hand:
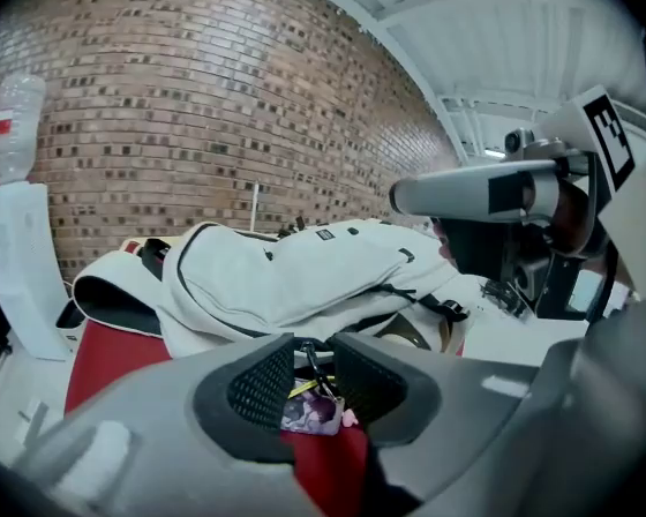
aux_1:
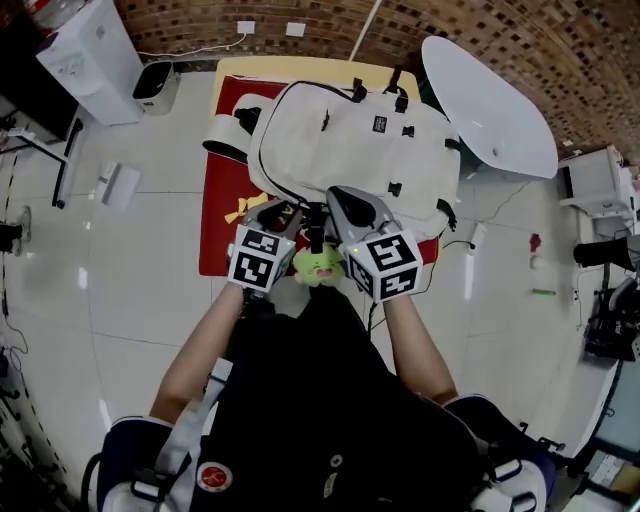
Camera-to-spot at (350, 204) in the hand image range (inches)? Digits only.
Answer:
58.2
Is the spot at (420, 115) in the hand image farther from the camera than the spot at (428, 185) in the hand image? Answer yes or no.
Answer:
Yes.
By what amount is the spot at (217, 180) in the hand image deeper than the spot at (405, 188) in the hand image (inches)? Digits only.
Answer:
27.5
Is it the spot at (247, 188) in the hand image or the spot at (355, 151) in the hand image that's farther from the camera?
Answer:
spot at (355, 151) in the hand image
